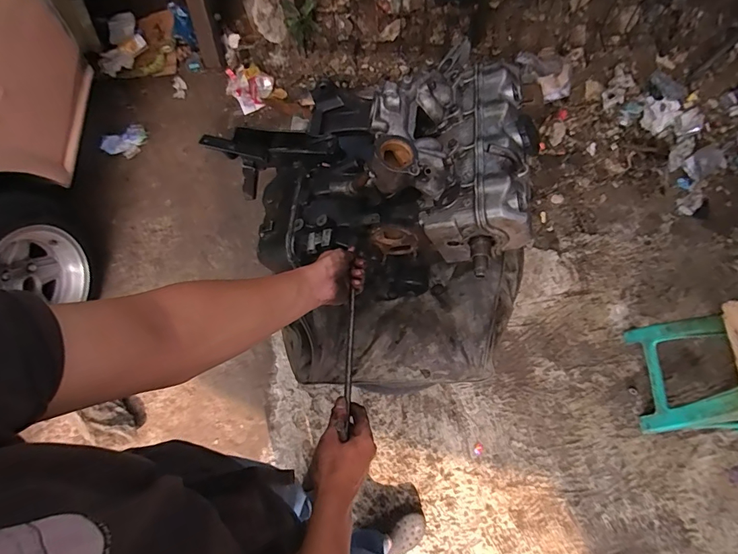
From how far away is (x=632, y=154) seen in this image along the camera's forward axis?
1.517m

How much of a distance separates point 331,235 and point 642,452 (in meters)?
1.227

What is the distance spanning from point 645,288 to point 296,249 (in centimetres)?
127.5

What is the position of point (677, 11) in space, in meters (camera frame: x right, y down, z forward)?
(1.056, -0.908, 1.406)

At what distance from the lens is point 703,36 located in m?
1.462

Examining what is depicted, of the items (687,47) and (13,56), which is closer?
(13,56)

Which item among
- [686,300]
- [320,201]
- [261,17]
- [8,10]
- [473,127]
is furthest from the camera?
[261,17]

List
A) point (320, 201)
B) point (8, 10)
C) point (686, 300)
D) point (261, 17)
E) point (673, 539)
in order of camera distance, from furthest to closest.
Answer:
point (261, 17)
point (686, 300)
point (673, 539)
point (8, 10)
point (320, 201)

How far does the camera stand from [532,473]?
4.058ft

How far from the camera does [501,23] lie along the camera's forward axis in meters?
1.495

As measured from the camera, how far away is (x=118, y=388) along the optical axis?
33.2 cm

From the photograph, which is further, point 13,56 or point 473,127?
point 13,56

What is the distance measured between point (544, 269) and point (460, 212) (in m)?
0.955

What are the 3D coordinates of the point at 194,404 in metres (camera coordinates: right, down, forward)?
(-0.545, 0.399, 1.284)

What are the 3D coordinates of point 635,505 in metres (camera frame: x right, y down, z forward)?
(0.778, 0.668, 1.200)

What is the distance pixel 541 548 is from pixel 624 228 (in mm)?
1072

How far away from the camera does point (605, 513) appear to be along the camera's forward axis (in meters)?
1.198

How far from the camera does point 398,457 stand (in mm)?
1253

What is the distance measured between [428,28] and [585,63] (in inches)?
23.35

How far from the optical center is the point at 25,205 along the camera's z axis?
1084 millimetres

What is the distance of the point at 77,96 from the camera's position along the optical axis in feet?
4.114

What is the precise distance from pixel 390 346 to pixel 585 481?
87.2 centimetres

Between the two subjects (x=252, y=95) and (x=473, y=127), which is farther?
(x=252, y=95)
